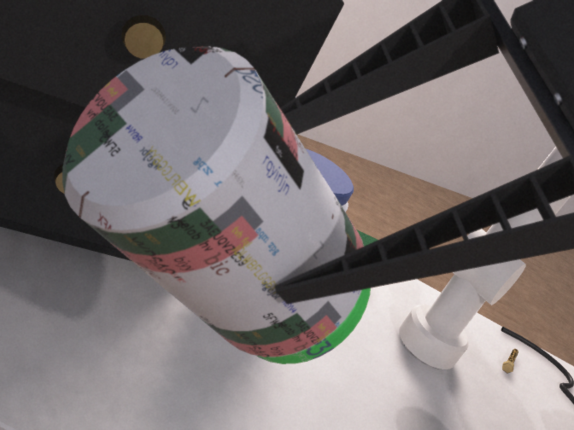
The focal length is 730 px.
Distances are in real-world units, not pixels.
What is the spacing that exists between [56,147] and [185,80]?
375 mm

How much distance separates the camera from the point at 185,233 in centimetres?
25.2

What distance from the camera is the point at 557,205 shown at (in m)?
0.729

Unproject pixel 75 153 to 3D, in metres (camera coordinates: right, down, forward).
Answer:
(-0.078, -0.023, 0.273)

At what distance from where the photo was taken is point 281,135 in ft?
0.876

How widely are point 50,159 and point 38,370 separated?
17.7cm

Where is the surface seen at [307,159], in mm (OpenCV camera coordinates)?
(8, -22, 292)

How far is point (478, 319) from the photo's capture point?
0.938m

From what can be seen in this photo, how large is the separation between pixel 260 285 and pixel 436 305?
53.7cm

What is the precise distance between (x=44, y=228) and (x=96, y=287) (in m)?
0.070

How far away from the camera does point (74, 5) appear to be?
47.8 centimetres

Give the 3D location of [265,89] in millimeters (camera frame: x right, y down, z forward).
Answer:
(-8, -46, 265)

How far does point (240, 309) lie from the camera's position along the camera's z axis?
0.973 ft

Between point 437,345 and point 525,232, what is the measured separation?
0.544 meters

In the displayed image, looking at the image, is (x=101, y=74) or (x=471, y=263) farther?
(x=101, y=74)

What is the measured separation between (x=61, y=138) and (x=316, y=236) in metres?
0.378

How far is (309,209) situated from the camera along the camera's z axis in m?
0.287

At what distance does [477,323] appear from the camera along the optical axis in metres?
0.926

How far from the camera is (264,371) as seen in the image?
66.0 centimetres
